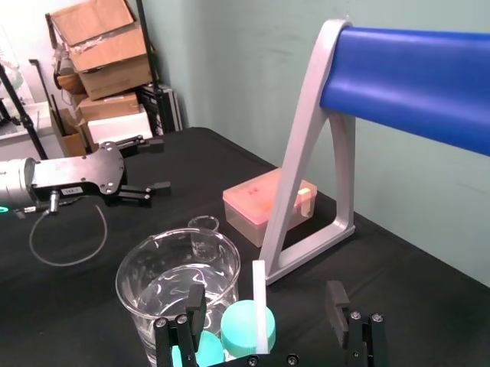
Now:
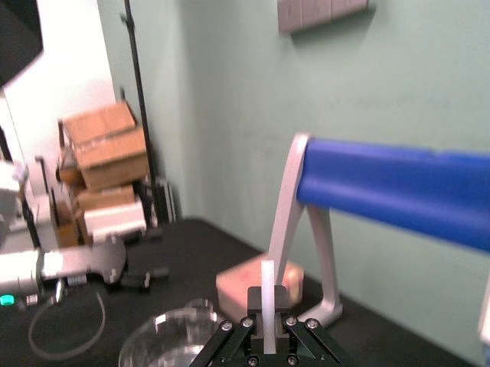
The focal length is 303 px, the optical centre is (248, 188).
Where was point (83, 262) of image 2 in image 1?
[76, 172]
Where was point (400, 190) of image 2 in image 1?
[463, 94]
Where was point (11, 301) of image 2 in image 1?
[5, 209]
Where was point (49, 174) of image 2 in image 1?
[47, 79]
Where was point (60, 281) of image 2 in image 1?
[54, 192]
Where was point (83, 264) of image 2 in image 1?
[77, 174]
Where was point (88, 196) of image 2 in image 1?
[90, 104]
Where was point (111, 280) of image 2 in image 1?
[108, 192]
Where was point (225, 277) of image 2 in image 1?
[232, 193]
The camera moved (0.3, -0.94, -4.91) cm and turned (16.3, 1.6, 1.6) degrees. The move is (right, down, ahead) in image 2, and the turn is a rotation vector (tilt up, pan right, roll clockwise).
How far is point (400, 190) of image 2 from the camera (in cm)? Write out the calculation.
Same point in image 1: (463, 94)
Lens distortion: small
With the camera's turn undone = (463, 94) rotated by (-16.3, -1.6, -1.6) degrees = (440, 179)
Disparity in x = 440 - 400 = 40 px
Pixels from centre = 440 - 248 = 192 px
Depth = (focal length * move right - pixels from centre * move ahead) / disparity = (303 * 0.3 - 192 * (-4.91)) / 40 = (90.9 - (-942.72)) / 40 = 1033.62 / 40 = 25.8 cm
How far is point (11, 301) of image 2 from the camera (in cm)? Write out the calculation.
Same point in image 1: (5, 209)
Lens distortion: small
With the camera's turn undone = (5, 209) rotated by (-16.3, -1.6, -1.6) degrees = (-25, 309)
Disparity in x = -25 - 11 = -36 px
Pixels from centre = -25 - 248 = -273 px
Depth = (focal length * move right - pixels from centre * move ahead) / disparity = (303 * 0.3 - (-273) * (-4.91)) / (-36) = (90.9 - 1340.43) / (-36) = -1249.53 / (-36) = 34.7 cm
